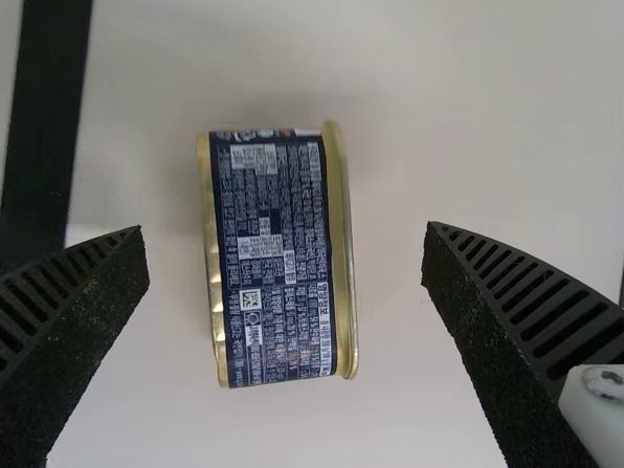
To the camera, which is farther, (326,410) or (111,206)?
(326,410)

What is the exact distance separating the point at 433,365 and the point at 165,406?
5.37 inches

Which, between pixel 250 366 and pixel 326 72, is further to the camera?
pixel 326 72

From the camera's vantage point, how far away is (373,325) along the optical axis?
0.670 ft

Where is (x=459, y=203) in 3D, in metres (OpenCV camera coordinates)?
(0.074, -0.015, 0.208)

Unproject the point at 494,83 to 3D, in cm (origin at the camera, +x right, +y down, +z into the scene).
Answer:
(9.1, -7.5, 20.6)

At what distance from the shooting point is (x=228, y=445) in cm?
19.4

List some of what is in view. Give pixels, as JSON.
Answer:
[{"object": "navy-and-gold metal can", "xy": [279, 273]}]

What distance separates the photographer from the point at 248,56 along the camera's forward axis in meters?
0.170

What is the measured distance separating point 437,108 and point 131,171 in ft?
0.459

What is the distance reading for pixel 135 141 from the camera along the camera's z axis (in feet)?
0.537

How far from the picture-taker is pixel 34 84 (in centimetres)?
15.3

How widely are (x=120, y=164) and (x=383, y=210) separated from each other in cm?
11.5

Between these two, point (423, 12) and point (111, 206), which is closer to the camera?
point (111, 206)

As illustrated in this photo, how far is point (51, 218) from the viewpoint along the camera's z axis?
157mm

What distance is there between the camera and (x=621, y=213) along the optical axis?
25.0 cm

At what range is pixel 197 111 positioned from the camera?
16.8cm

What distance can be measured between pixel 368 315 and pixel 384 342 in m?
0.018
